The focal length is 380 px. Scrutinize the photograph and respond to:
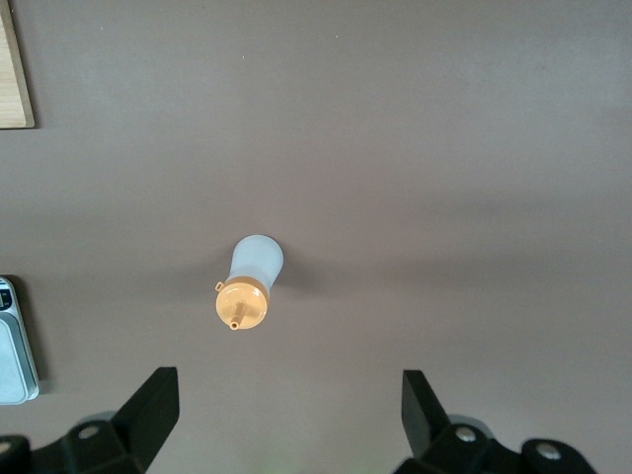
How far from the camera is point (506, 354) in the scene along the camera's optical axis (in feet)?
1.92

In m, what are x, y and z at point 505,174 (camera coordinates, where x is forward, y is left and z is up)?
(0.511, -0.251, 0.087)

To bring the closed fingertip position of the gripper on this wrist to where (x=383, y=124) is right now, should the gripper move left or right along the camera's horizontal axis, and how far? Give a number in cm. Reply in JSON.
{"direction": "right", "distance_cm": 9.5}

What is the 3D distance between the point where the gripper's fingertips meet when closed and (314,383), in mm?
469

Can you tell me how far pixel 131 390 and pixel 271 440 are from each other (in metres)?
0.24

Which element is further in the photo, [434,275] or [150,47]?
[434,275]

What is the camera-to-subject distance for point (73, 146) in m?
0.50

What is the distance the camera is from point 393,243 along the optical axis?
53.8cm

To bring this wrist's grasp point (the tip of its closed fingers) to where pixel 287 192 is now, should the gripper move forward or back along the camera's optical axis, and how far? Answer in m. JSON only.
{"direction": "forward", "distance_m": 0.355}

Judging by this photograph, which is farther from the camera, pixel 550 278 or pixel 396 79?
pixel 550 278

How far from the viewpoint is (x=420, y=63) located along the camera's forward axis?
474mm

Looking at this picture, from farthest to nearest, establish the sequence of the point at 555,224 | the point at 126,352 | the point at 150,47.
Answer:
the point at 126,352 > the point at 555,224 > the point at 150,47

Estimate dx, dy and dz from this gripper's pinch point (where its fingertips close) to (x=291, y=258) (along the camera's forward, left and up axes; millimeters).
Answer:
(381, 27, 32)

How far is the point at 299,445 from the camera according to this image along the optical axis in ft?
2.08

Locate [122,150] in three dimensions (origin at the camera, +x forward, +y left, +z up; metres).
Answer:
(0.505, 0.260, 0.117)

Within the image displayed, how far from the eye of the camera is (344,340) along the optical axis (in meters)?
0.58

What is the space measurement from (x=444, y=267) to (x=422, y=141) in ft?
0.59

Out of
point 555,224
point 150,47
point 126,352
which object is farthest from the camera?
point 126,352

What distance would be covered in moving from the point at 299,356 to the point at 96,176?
1.276 feet

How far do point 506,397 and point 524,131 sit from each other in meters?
0.41

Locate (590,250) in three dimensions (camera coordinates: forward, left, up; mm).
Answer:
(540, -387, -17)

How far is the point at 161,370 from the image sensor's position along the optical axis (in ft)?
0.49

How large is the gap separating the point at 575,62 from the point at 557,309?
13.41 inches

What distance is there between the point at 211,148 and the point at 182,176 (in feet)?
0.18

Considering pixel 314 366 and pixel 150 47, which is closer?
pixel 150 47

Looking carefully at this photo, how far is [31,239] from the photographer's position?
1.769 feet

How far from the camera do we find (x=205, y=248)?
542 mm
